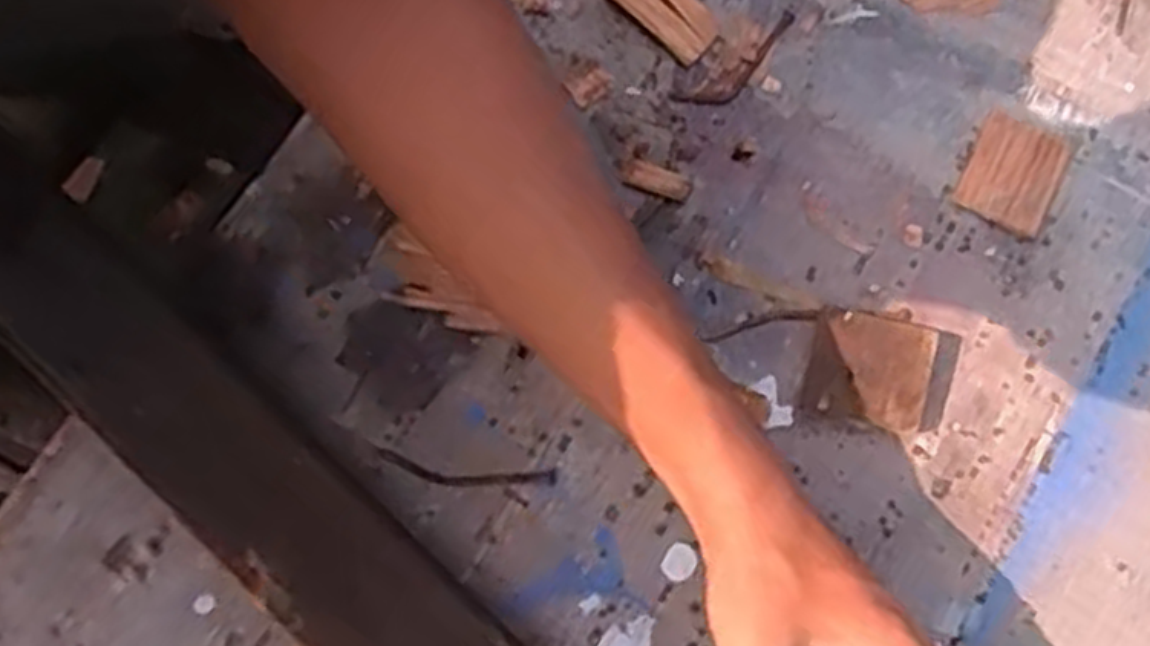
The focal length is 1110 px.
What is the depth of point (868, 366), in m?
0.51
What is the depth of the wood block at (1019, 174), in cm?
57.1
